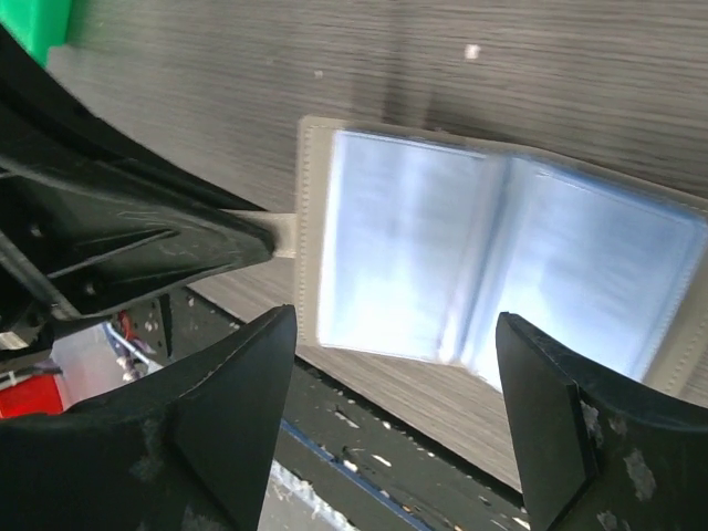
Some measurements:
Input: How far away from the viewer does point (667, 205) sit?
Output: 134 millimetres
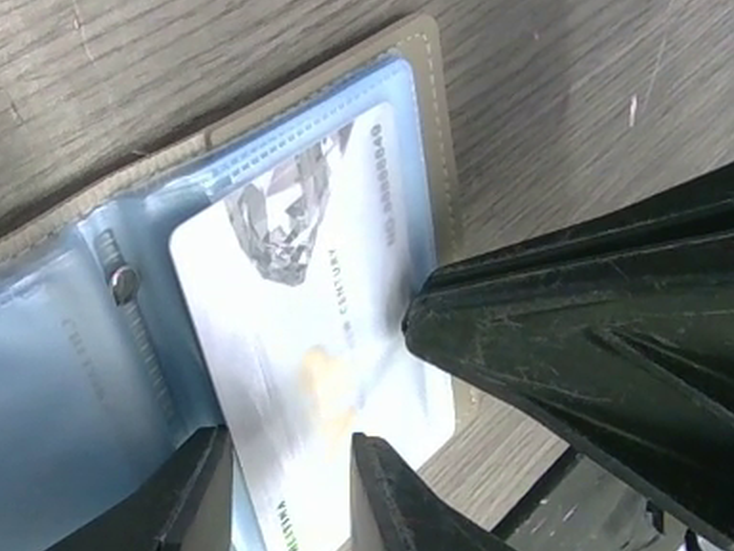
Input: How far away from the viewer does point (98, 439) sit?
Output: 126 millimetres
